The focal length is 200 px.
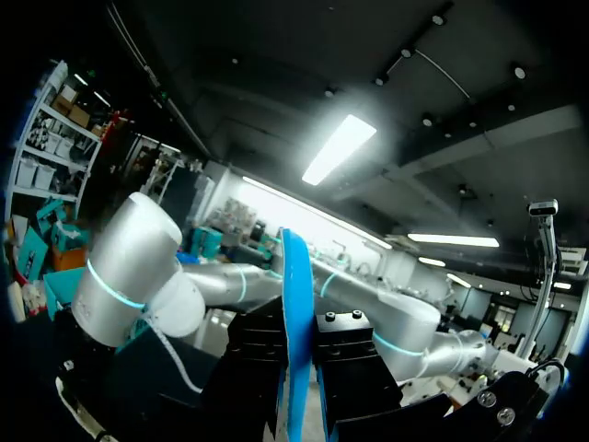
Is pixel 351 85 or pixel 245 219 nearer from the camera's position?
pixel 351 85

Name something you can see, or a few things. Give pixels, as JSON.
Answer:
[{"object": "insole", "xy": [294, 305]}]

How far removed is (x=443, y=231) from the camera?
11.430 feet

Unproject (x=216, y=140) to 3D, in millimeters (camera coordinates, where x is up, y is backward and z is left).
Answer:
(2308, -4531, 2230)

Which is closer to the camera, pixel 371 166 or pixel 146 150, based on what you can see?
pixel 371 166

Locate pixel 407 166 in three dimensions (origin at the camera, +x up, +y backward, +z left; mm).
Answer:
(823, -2286, -1470)

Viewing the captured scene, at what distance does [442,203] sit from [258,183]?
453.8cm

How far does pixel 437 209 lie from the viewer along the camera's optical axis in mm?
3196

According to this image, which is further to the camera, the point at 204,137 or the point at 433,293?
the point at 433,293

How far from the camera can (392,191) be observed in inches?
142.26

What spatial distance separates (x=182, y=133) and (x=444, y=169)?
6168 mm

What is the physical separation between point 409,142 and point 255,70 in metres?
2.50

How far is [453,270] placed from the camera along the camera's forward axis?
4969 millimetres

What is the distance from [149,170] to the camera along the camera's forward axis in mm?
3800

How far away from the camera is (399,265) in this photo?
529.3 centimetres

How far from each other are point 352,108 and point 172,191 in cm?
247.8

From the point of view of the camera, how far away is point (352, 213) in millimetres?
5106

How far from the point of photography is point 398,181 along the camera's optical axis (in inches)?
124.38
